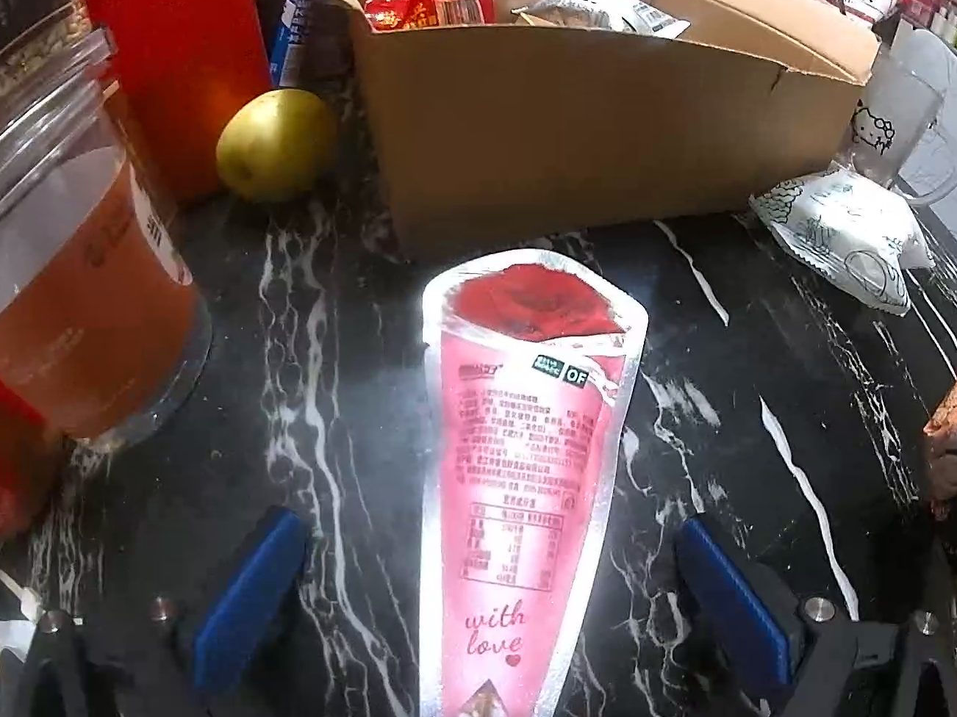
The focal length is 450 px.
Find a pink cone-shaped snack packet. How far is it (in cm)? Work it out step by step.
Location: (525, 473)
Edges: (422, 521), (606, 524)
Size in the image = sqrt((606 - 422)**2 + (524 - 521)**2) = 184 px
Actual size ~ 4.8 cm
Distance = focal length * actual size / size in the image = 450 * 4.8 / 184 = 11.7 cm
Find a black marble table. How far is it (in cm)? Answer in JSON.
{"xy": [731, 341], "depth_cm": 14.7}
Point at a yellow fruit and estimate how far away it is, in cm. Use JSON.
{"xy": [274, 142], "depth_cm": 14.9}
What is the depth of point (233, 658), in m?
0.064
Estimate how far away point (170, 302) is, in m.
0.117
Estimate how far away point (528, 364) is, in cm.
12.9
